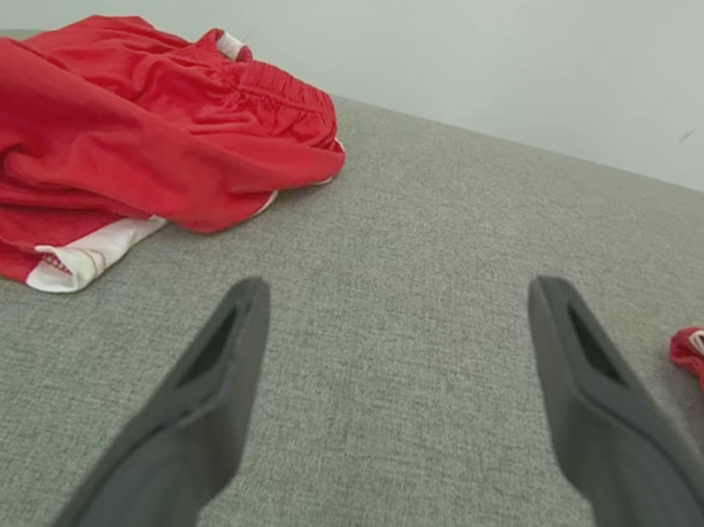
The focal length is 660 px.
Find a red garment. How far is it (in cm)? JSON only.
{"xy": [18, 149], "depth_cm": 24.5}
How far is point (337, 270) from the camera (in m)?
0.269
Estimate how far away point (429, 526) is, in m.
0.190
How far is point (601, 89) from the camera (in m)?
0.617
